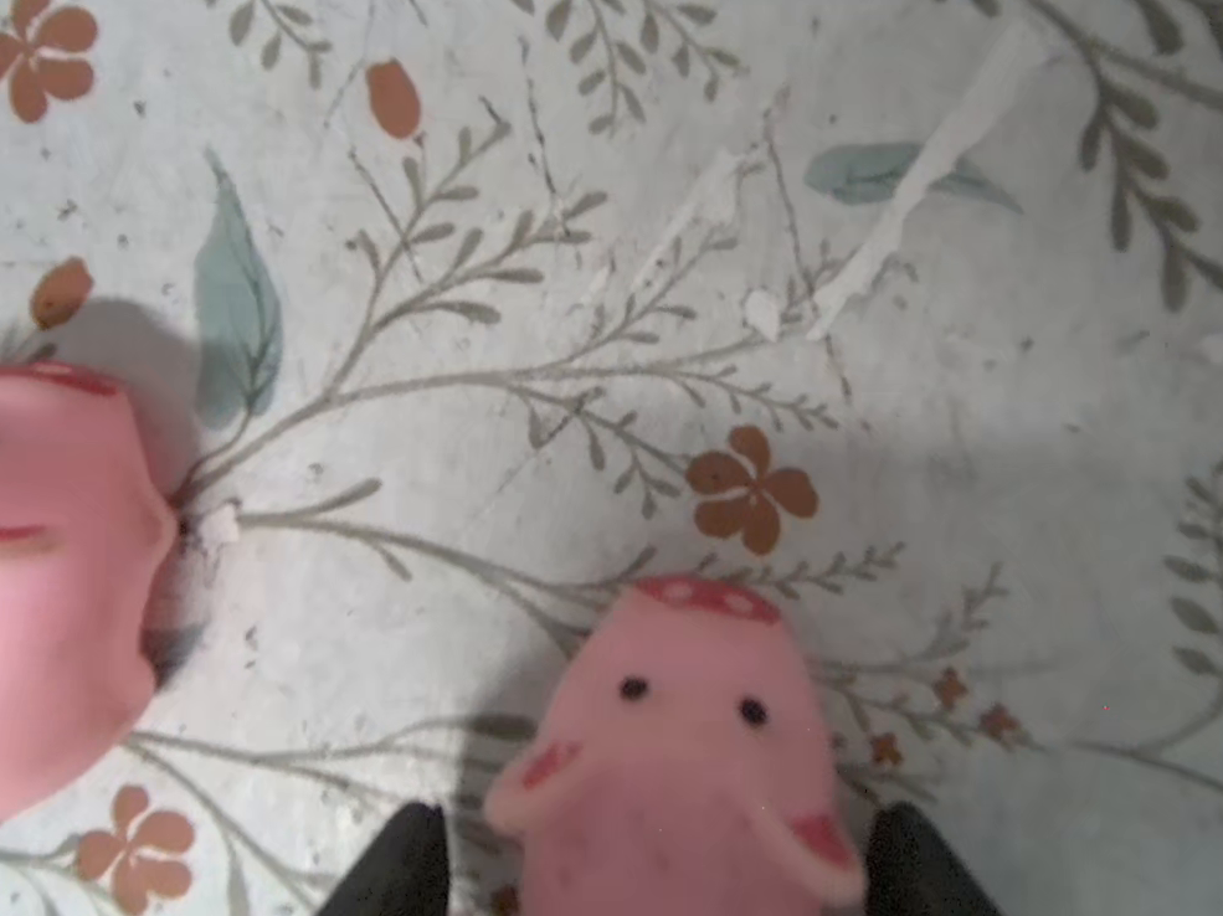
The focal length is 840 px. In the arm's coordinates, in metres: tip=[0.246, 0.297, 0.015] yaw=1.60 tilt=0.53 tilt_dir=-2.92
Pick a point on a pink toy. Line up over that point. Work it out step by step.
Pink toy: pixel (666, 803)
Spot straight below the gripper: (650, 850)
Error right in the picture: about 0.003 m
Error up in the picture: about 0.014 m
Picture right, in the arm's axes = (cos(yaw), sin(yaw)) = (cos(1.60), sin(1.60)) = (-0.029, 1.000)
Picture up, in the arm's axes = (-sin(yaw), cos(yaw)) = (-1.000, -0.029)
Move = error right * picture right + error up * picture up = 0.003 * (-0.029, 1.000) + 0.014 * (-1.000, -0.029) = (-0.014, 0.003) m
Target = tip + move = (0.246, 0.297) + (-0.014, 0.003) = (0.232, 0.300) m
Length of the move = sqrt((-0.014)^2 + 0.003^2) = 0.014 m
Already lined up (within 0.02 m)? 0.014 < 0.02, so yes
